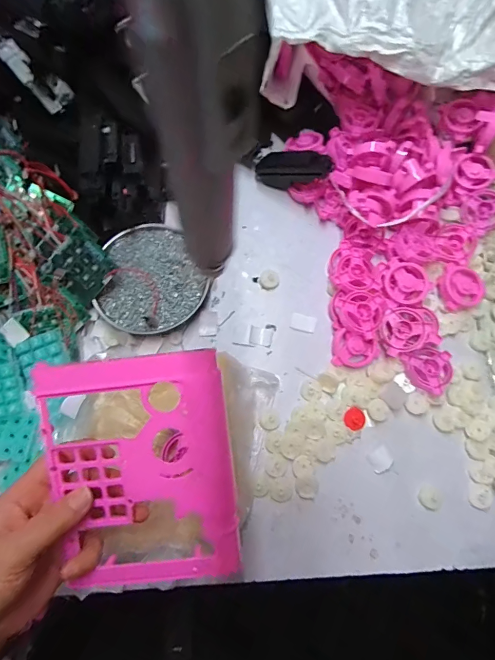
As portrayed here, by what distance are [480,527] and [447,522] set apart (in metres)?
0.033

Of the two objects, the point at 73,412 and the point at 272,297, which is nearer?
the point at 73,412

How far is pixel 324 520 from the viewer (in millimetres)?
382

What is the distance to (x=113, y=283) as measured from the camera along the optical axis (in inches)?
17.63

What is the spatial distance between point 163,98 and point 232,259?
335 millimetres

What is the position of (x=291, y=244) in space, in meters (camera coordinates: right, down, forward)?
(0.056, -0.109, 0.479)

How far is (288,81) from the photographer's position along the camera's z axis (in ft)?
1.638

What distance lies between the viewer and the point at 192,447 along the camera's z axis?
262 millimetres

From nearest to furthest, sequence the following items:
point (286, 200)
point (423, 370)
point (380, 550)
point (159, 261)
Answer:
point (380, 550)
point (423, 370)
point (159, 261)
point (286, 200)

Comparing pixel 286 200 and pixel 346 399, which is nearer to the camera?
pixel 346 399

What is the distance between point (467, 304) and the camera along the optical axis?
43.6 centimetres

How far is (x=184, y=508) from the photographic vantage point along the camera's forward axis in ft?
0.868

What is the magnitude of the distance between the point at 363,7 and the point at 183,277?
0.337m

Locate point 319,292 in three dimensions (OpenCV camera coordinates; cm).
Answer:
(8.7, -4.6, 46.0)

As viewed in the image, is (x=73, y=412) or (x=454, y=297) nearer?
(x=73, y=412)

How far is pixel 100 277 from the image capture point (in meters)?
0.429

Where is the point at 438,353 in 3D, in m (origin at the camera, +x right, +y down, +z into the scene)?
(0.213, 0.026, 0.422)

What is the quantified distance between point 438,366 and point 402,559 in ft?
0.651

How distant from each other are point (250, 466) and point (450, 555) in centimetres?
21.3

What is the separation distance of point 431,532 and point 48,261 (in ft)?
1.655

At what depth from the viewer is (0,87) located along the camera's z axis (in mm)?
454

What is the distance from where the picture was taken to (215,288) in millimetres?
458

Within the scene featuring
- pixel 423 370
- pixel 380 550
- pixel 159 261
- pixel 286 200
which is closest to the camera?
pixel 380 550
